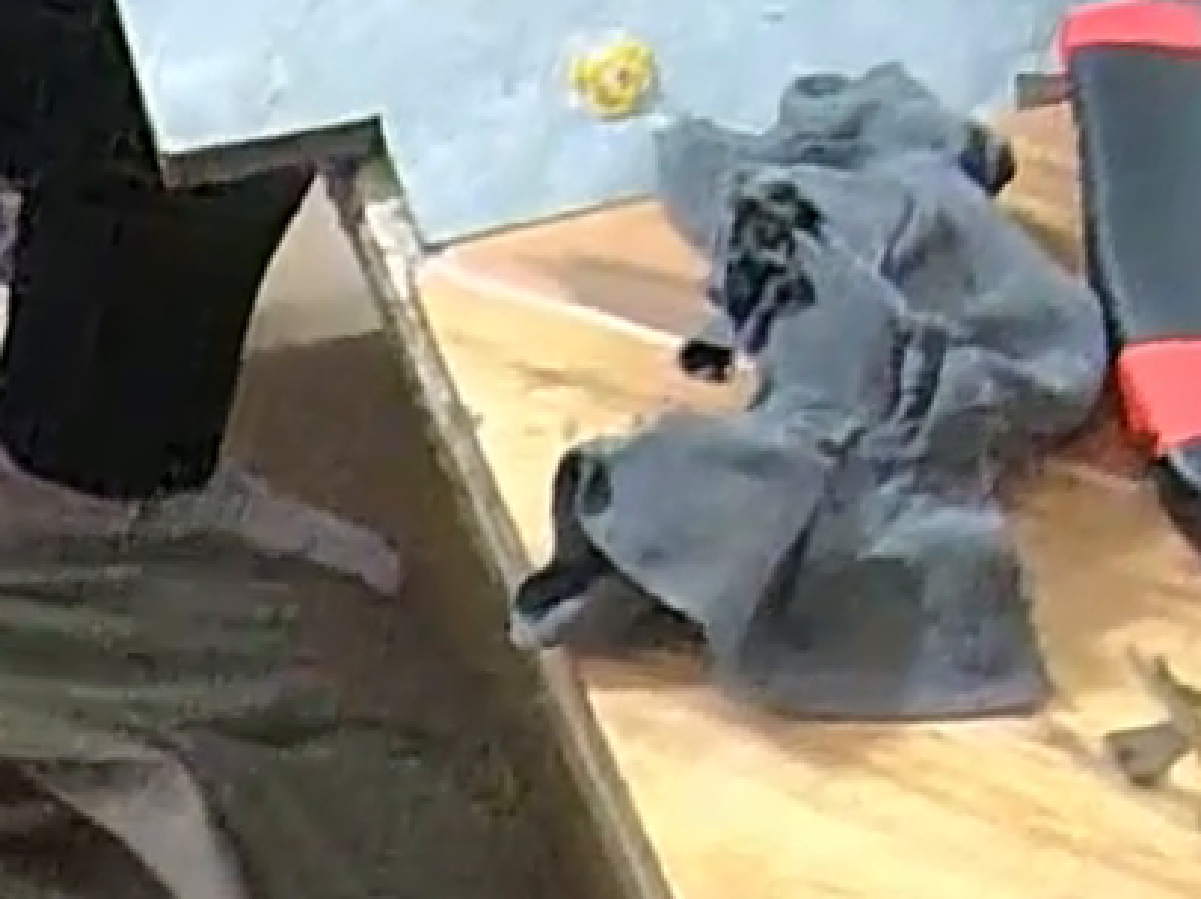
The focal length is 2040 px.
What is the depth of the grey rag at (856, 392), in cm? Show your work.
Edges: (810, 75), (810, 718)
Physical size: about 10.7 cm
Size in pixels = 718 - 75 = 643 px
Depth = focal length * physical size / size in pixels = 2040 * 10.7 / 643 = 33.9 cm
